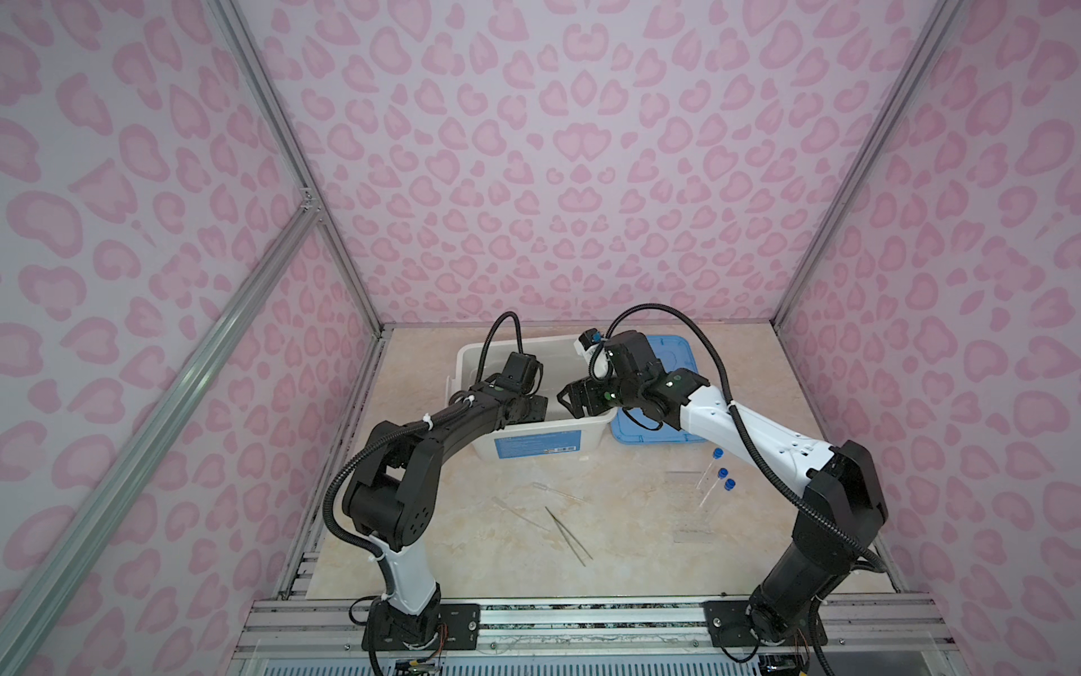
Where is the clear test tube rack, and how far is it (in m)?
(701, 527), 0.858 m
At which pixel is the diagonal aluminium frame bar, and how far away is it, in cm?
(250, 293), 73.7 cm
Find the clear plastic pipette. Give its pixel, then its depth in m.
(537, 484), 0.923 m
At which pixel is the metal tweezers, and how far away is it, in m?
(558, 523), 0.868 m
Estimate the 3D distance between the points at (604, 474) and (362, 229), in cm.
81.9
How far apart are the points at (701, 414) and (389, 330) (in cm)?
98.2
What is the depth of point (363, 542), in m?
0.511
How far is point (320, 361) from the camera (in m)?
1.006
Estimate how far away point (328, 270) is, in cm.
103.4
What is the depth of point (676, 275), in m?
1.148
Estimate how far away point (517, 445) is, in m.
0.898
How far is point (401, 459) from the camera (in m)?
0.540
